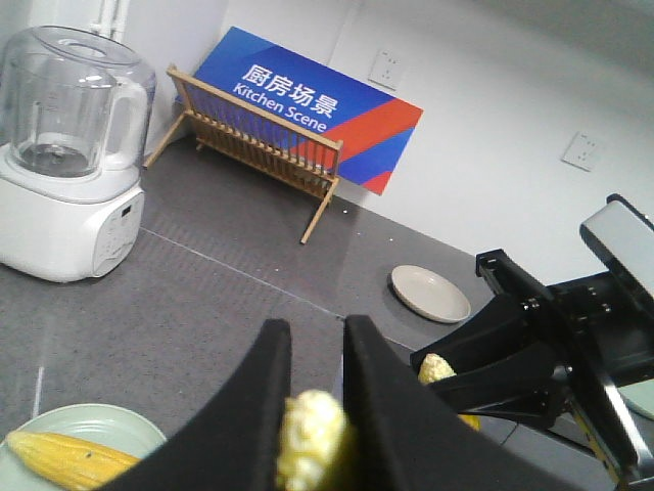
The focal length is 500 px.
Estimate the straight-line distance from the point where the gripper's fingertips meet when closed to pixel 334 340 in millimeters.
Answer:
820

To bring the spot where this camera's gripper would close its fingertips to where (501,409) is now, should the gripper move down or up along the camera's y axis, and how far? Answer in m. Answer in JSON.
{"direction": "down", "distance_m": 0.077}

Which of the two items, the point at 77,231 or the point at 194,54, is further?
the point at 194,54

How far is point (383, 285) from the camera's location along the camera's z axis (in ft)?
3.754

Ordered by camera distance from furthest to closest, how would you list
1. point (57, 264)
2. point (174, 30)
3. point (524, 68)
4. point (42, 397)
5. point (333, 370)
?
point (524, 68)
point (174, 30)
point (333, 370)
point (57, 264)
point (42, 397)

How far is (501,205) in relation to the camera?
1.470m

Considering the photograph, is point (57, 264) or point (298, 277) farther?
point (298, 277)

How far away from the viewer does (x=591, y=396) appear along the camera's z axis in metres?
0.262

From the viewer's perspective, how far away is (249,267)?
1.015 meters

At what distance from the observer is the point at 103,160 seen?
806 mm

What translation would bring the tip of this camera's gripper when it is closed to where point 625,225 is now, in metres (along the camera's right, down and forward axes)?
(0.156, -0.029, 0.135)

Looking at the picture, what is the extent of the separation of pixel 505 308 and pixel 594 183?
128.1 cm

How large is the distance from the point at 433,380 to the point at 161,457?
249 millimetres

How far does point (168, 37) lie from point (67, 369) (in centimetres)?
80.5

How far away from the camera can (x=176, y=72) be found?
1127mm

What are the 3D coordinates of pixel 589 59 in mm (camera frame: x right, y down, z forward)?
(693, -413, 1283)

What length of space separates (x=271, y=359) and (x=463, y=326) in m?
0.244

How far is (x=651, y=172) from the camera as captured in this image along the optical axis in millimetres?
1359

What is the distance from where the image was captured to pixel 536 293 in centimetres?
30.7

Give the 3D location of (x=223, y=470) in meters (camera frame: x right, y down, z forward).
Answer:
(-0.011, 0.030, 0.062)

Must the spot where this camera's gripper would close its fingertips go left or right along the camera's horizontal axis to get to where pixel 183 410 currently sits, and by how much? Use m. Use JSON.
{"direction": "left", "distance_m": 0.178}

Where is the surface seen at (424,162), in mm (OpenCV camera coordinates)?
(317, -177, 1464)

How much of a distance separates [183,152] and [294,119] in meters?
0.324

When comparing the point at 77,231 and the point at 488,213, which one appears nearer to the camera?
the point at 77,231

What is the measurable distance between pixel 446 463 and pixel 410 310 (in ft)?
3.508

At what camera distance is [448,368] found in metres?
0.297

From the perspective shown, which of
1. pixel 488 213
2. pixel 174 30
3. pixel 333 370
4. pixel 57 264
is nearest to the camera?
pixel 57 264
